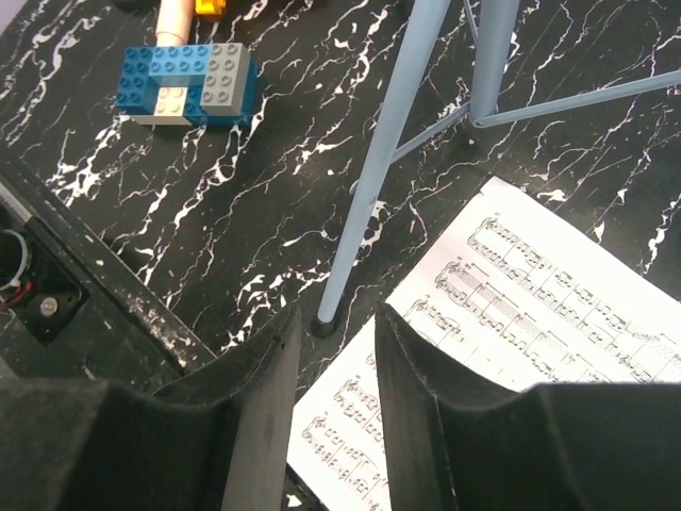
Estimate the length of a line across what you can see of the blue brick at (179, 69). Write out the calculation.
Real size ≈ 3.6 cm
Edges: (179, 46), (179, 85)
Size in pixels = 85 − 46 = 39 px
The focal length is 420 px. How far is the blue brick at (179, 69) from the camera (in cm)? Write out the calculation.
Distance = focal length × real size / size in pixels = 420 × 3.6 / 39 = 38.8 cm
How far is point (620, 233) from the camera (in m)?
0.319
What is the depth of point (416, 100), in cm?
37.7
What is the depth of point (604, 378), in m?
0.303
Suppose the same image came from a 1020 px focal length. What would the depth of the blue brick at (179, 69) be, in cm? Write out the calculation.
Distance = focal length × real size / size in pixels = 1020 × 3.6 / 39 = 94.2 cm
